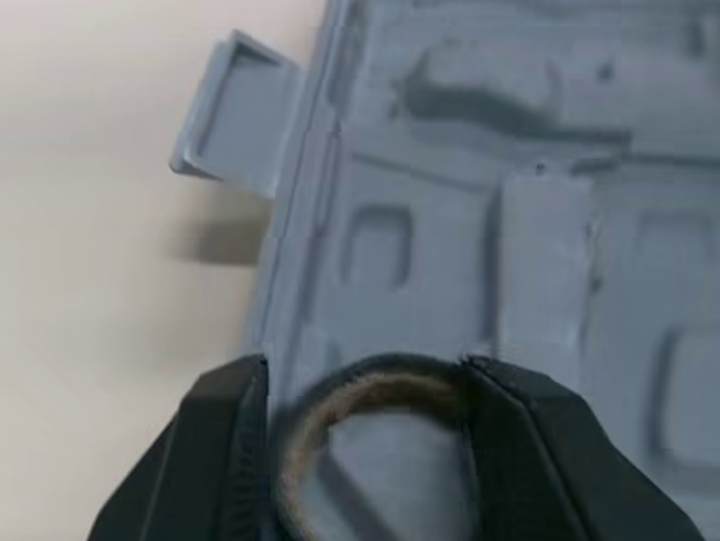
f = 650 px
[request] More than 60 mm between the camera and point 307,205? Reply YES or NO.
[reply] YES
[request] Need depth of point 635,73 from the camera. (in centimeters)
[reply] 14.2 cm
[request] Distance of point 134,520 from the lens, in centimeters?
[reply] 6.1 cm
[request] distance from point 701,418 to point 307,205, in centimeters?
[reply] 7.2 cm
